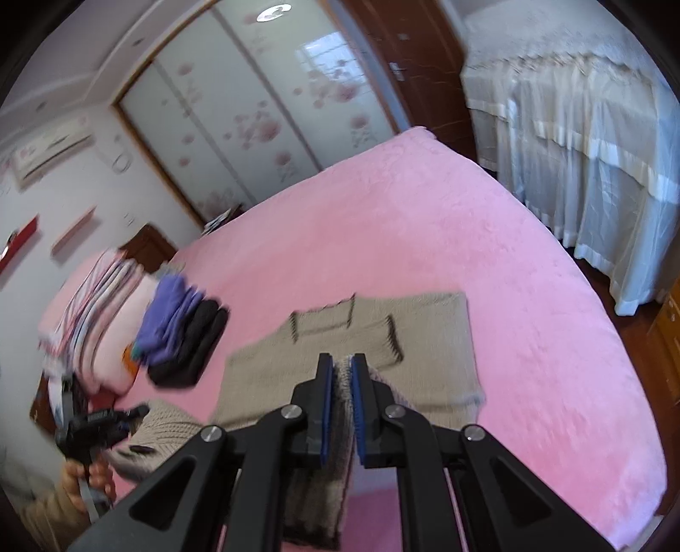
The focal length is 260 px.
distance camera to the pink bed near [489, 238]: 44.8 centimeters
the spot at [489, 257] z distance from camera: 42.1 centimeters
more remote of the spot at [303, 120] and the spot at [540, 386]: The spot at [303, 120]
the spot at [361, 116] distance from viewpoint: 169.9 centimeters
